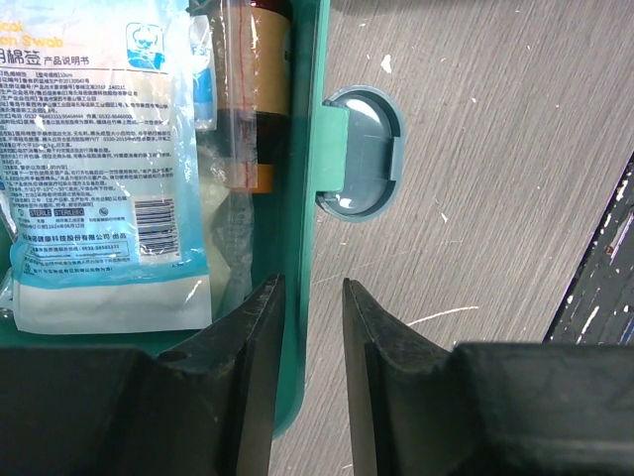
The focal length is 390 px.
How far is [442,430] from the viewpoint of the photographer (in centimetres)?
4.2

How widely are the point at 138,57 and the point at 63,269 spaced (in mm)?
89

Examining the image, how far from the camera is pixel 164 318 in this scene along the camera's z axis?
0.556 ft

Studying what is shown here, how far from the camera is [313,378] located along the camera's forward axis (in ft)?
0.895

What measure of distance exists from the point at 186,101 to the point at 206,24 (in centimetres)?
3.1

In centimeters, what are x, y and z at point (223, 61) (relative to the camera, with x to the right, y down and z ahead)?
(-3.7, -7.0, 15.2)

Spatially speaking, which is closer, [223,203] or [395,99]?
[223,203]

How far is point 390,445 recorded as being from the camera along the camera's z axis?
0.065m

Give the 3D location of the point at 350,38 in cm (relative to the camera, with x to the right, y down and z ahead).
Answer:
(2.0, -12.3, 23.6)

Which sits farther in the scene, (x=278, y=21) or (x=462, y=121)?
(x=462, y=121)

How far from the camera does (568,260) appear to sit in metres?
0.284

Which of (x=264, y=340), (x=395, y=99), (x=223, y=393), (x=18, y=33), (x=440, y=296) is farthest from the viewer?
(x=440, y=296)

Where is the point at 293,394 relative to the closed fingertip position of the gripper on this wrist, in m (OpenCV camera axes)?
(-0.006, 0.039, -0.008)

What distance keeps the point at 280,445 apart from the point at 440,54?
288 millimetres

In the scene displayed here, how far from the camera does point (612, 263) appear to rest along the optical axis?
0.947ft

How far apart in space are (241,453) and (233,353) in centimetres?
1.9

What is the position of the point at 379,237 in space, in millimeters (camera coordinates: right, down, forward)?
(42, -2, 261)

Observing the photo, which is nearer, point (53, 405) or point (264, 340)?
point (53, 405)

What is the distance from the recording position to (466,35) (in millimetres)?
245

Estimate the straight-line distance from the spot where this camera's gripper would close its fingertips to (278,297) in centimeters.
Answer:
2.7

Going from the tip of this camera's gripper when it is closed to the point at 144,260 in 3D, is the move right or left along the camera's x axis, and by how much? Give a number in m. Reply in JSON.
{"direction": "left", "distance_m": 0.070}

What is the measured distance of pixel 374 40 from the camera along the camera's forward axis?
0.238m

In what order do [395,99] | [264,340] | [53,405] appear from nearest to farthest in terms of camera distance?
[53,405], [264,340], [395,99]

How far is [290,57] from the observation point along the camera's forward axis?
161mm

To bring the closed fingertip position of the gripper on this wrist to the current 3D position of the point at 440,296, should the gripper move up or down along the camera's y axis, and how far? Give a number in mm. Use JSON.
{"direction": "down", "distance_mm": 23}

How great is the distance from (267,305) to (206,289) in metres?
0.070

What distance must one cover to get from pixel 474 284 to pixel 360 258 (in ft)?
0.285
